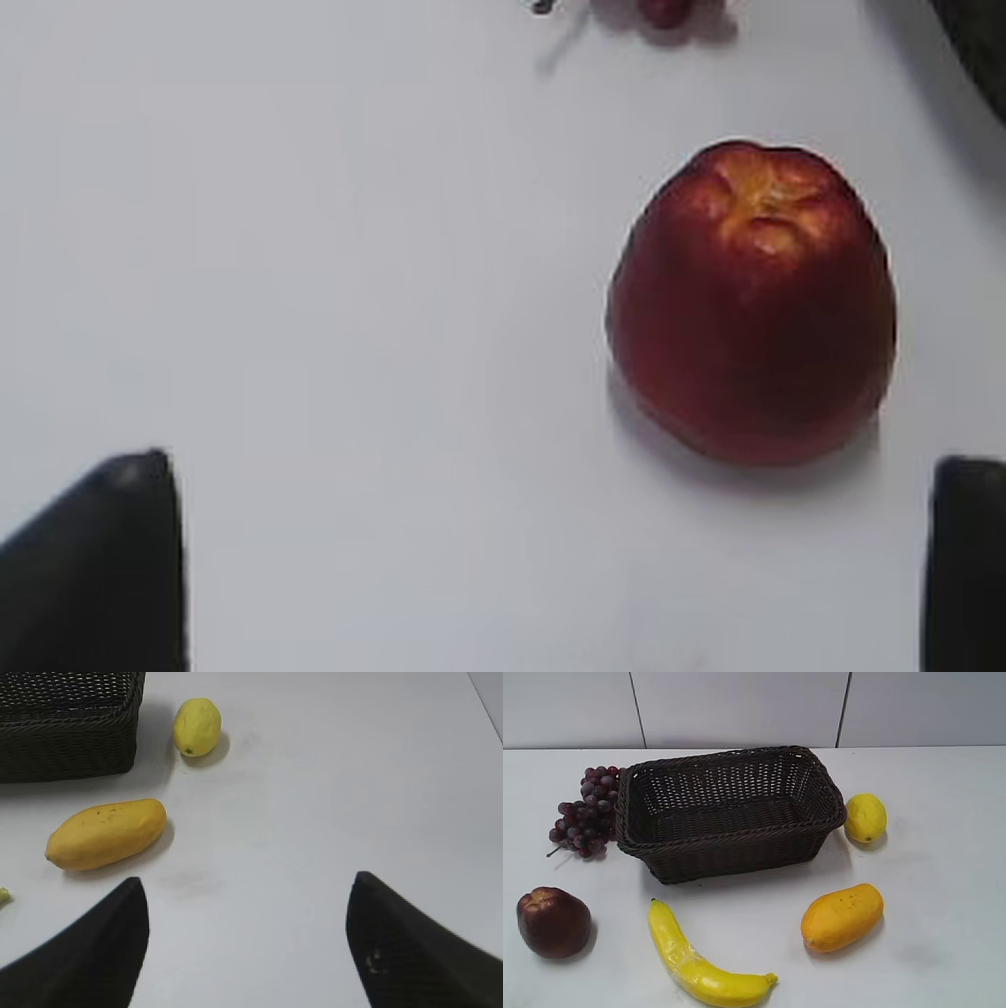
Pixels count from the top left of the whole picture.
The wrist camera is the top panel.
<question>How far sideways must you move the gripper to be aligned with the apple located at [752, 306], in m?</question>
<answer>0.049m to the right</answer>
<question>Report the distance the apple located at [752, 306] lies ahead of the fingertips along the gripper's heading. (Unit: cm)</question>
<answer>20.1cm</answer>
